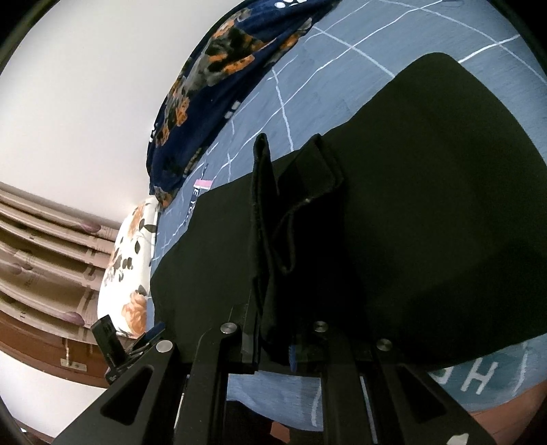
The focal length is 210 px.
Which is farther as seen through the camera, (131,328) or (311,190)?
(131,328)

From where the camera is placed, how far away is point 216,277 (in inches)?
8.91

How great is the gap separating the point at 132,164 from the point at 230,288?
799mm

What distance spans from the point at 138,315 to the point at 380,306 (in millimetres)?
788

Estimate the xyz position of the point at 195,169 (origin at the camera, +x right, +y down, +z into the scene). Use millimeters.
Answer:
(-194, -157, 488)

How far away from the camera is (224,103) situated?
0.372 metres

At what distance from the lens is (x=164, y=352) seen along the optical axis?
0.198ft

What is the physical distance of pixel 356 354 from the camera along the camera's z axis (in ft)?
0.205

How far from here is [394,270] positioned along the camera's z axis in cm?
8.8

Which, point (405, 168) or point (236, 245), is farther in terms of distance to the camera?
point (236, 245)

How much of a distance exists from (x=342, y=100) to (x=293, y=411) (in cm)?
26.4

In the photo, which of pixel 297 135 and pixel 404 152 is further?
pixel 297 135

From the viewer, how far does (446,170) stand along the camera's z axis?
75 millimetres

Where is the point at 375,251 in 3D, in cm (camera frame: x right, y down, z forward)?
(5.2, 1.0, 9.8)

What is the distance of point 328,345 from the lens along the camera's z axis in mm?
64

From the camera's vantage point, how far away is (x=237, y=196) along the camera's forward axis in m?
0.229

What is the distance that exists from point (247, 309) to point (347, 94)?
193mm
